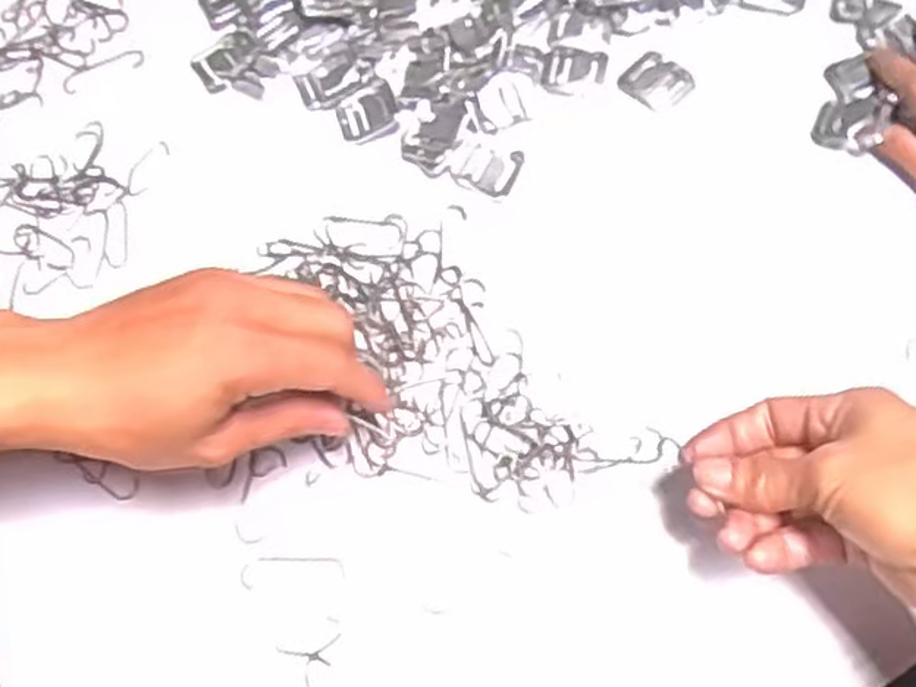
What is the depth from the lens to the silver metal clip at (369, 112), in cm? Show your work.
Edge pixels: (339, 125), (396, 105)
Actual size parallel to the image plane ~ 3.3 cm
Apparent size = sqrt((396 - 339)**2 + (125 - 105)**2) = 60 px
Focal length ~ 980 px
Depth = focal length * actual size / apparent size = 980 * 3.3 / 60 = 53.9 cm
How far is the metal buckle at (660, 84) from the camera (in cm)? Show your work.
Edge pixels: (631, 65), (682, 99)
Actual size parallel to the image plane ~ 3.3 cm
Apparent size = sqrt((682 - 631)**2 + (99 - 65)**2) = 61 px
Depth = focal length * actual size / apparent size = 980 * 3.3 / 61 = 53.0 cm
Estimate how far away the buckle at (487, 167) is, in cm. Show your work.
Edge pixels: (449, 162), (524, 162)
Actual size parallel to the image plane ~ 3.9 cm
Apparent size = 524 - 449 = 75 px
Depth = focal length * actual size / apparent size = 980 * 3.9 / 75 = 51.0 cm
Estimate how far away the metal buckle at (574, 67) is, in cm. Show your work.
Edge pixels: (542, 67), (606, 67)
Actual size parallel to the image plane ~ 3.5 cm
Apparent size = 606 - 542 = 64 px
Depth = focal length * actual size / apparent size = 980 * 3.5 / 64 = 53.6 cm
